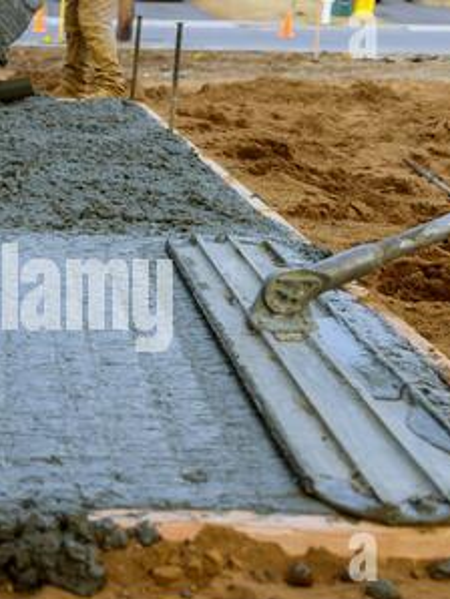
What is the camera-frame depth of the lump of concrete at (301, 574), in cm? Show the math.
Opposite edges: (284, 576), (314, 576)
Real size across the line of sight ≈ 6.3 cm
Size in the image = 314 - 284 = 30 px
Focal length ≈ 1110 px
Distance = focal length × real size / size in the image = 1110 × 6.3 / 30 = 233.1 cm
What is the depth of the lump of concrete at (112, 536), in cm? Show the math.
Opposite edges: (94, 535), (128, 535)
Real size across the line of sight ≈ 7.4 cm
Size in the image = 128 - 94 = 34 px
Distance = focal length × real size / size in the image = 1110 × 7.4 / 34 = 241.6 cm
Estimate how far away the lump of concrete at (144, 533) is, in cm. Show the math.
Opposite edges: (136, 524), (155, 543)
Real size across the line of sight ≈ 6.0 cm
Size in the image = √((155 - 136)² + (543 - 524)²) = 27 px
Distance = focal length × real size / size in the image = 1110 × 6.0 / 27 = 246.7 cm
